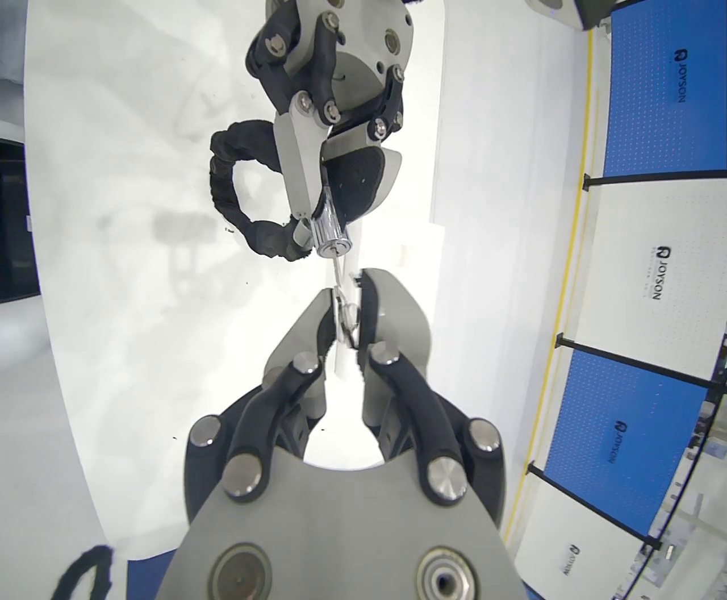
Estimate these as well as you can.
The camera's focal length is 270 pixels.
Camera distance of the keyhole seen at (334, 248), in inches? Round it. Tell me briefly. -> The depth of the keyhole seen at (334, 248) is 6 inches.
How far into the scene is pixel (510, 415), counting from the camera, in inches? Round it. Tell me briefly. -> From where the picture was taken, pixel (510, 415) is about 94 inches away.
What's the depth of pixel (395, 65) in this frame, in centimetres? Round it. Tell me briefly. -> The z-distance from the camera to pixel (395, 65) is 14 centimetres.
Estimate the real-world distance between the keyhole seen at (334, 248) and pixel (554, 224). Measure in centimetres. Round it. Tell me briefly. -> The keyhole seen at (334, 248) and pixel (554, 224) sit about 265 centimetres from each other.
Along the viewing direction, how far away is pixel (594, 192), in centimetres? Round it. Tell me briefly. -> Along the camera's viewing axis, pixel (594, 192) is 231 centimetres out.
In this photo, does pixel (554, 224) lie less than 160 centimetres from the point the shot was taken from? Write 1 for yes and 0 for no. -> 0
